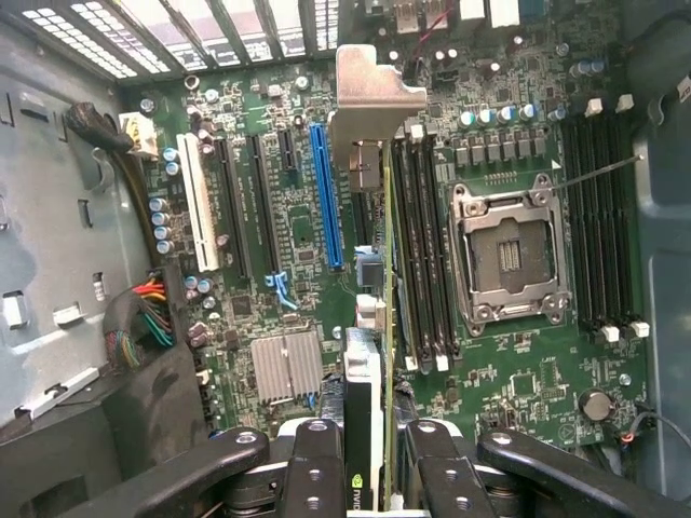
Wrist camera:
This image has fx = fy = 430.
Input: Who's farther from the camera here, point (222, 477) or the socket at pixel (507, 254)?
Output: Of point (222, 477) and the socket at pixel (507, 254), the one sitting further away is the socket at pixel (507, 254).
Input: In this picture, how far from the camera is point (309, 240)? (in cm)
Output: The z-distance from the camera to point (309, 240) is 28.1 centimeters.
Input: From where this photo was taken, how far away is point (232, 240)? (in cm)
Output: The camera sees point (232, 240) at a depth of 27.6 centimeters.
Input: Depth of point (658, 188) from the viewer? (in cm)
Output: Measured from the camera, point (658, 188) is 27.1 centimeters away.
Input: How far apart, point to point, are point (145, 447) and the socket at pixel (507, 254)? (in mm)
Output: Going straight from point (145, 447) to the socket at pixel (507, 254) covers 238 millimeters.
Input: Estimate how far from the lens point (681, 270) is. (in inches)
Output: The range from the camera to point (681, 270) is 10.2 inches.
